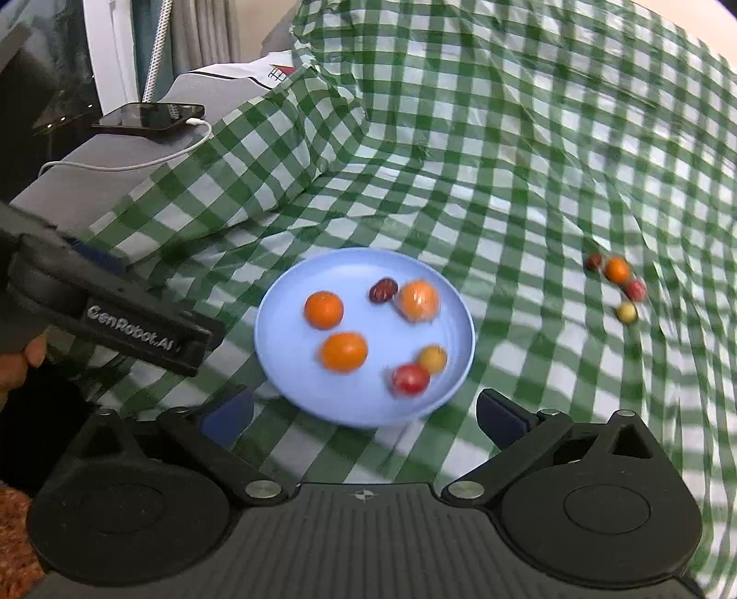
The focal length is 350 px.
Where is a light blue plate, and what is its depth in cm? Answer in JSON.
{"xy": [359, 400], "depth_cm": 27.8}
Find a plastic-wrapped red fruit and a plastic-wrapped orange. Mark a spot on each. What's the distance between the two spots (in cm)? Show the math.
Plastic-wrapped red fruit: pixel (410, 379), depth ~ 27.0 cm
Plastic-wrapped orange: pixel (418, 300), depth ~ 32.0 cm
Gap in the image plane ~ 6.5 cm
Depth gap = 32.0 - 27.0 = 5.0 cm
Total distance = sqrt(gap in the image plane**2 + depth gap**2) = sqrt(6.5**2 + 5.0**2) = 8.2 cm
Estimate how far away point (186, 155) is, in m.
0.320
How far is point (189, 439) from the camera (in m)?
0.071
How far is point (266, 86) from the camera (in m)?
0.428
